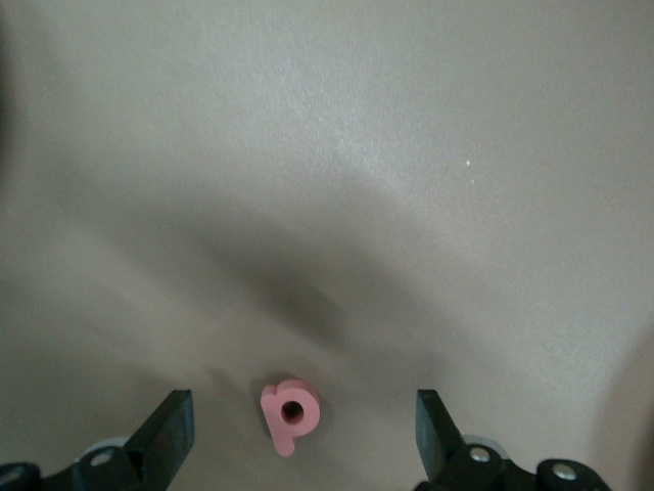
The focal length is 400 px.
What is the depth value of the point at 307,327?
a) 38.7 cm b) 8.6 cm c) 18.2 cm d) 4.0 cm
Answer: c
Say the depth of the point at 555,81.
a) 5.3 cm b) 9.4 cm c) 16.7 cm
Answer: c
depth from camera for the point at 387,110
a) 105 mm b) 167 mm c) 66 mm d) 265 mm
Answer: b
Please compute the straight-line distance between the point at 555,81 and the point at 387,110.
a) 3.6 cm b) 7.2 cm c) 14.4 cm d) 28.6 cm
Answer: b
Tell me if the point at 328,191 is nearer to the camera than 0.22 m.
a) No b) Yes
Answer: b
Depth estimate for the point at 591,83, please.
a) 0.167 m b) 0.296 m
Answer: a
